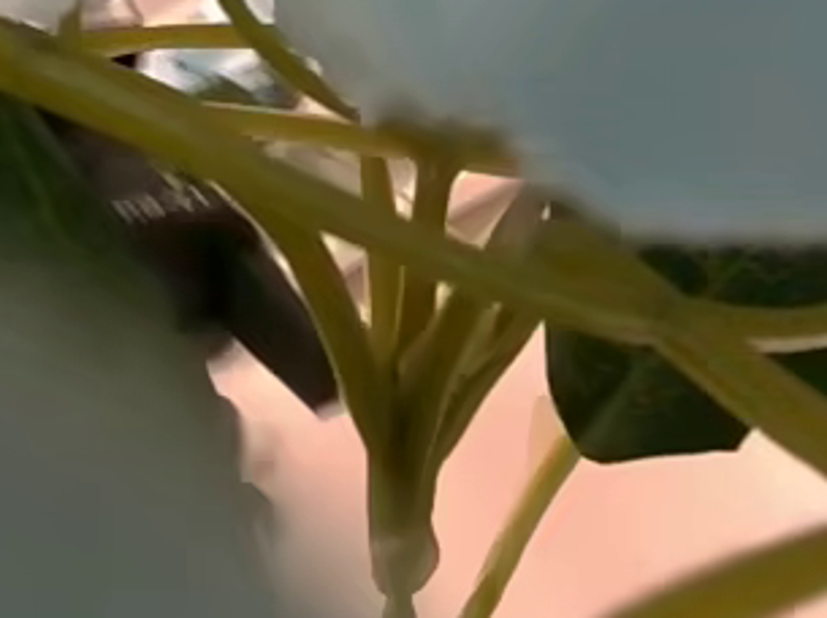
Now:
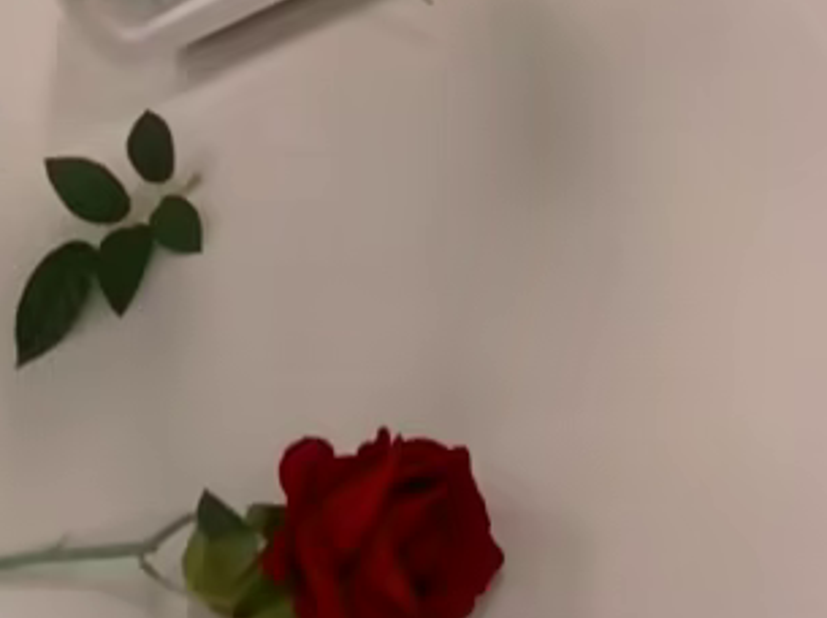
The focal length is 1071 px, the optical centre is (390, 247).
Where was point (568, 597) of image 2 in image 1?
out of view
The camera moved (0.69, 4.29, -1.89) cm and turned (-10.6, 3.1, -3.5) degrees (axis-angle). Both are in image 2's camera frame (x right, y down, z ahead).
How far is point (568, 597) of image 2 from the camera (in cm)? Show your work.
In image 1: out of view, so can't triangulate
Estimated depth ≈ 37.2 cm
